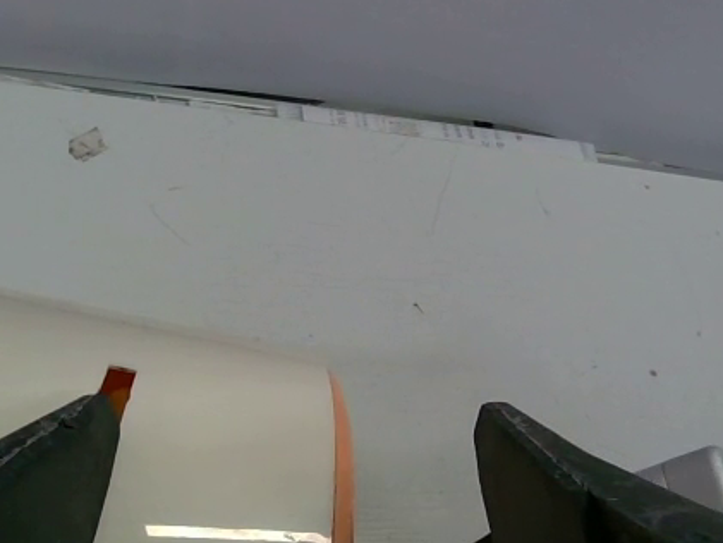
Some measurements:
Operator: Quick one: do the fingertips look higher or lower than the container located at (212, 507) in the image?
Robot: higher
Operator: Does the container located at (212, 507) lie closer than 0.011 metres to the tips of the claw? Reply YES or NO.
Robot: NO
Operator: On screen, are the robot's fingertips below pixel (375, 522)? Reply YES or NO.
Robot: NO
